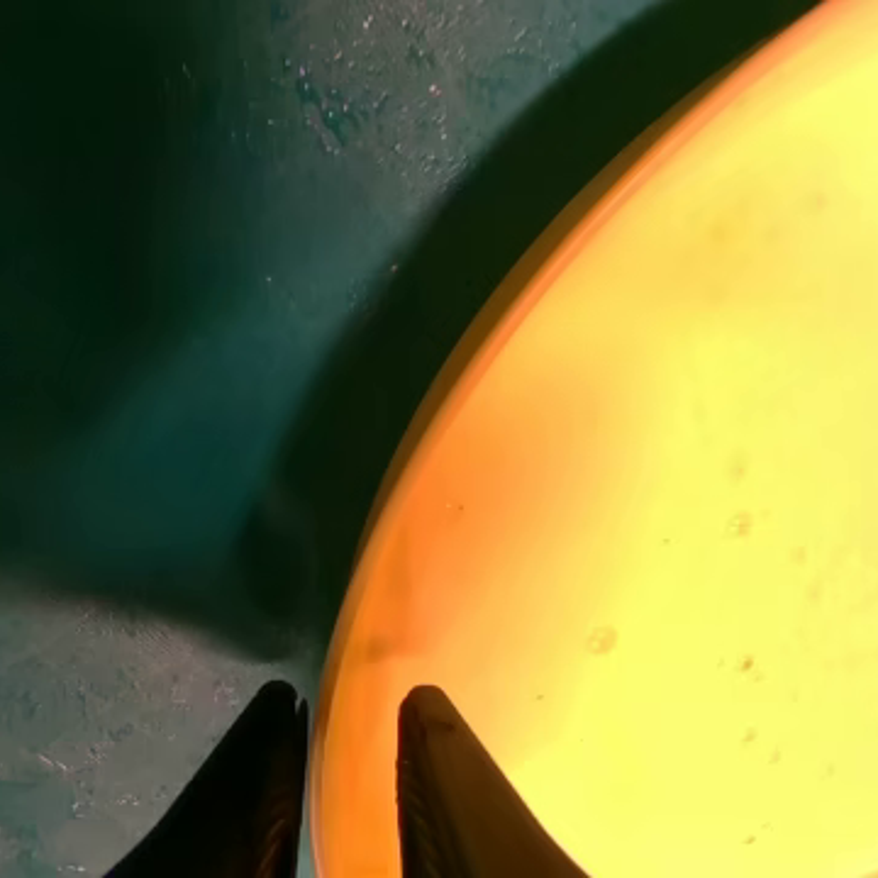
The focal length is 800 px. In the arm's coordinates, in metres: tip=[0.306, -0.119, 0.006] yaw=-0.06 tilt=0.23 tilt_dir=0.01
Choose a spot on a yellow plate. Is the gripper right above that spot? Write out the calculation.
Yellow plate: pixel (747, 557)
Where the gripper would land: (330, 675)
Offset right in the picture ≈ 0.059 m
Offset up in the picture ≈ 0.011 m
Picture right, in the arm's axes = (cos(yaw), sin(yaw)) = (cos(-0.06), sin(-0.06)) = (0.998, -0.060)
Picture up, in the arm's axes = (-sin(yaw), cos(yaw)) = (0.060, 0.998)
Move = offset right × picture right + offset up × picture up = 0.059 × (0.998, -0.060) + 0.011 × (0.060, 0.998) = (0.060, 0.007) m
Target = tip + move = (0.306, -0.119) + (0.060, 0.007) = (0.366, -0.112) m
Distance to move = √(0.060² + 0.007²) = 0.060 m
Lined up (within 0.02 m)? 0.060 ≥ 0.02, so no
